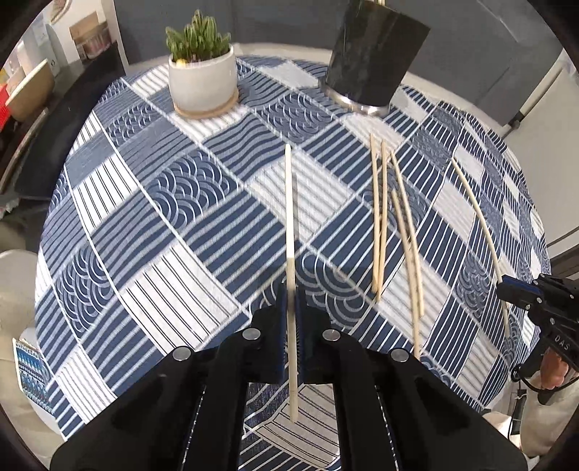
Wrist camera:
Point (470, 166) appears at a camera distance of 28.3cm.
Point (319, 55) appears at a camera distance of 34.3cm.
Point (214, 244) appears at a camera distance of 17.0cm.
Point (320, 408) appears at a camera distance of 13.5cm.
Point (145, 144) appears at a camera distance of 19.5cm.
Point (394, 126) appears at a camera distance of 27.0cm.
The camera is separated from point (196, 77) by 16.2cm.
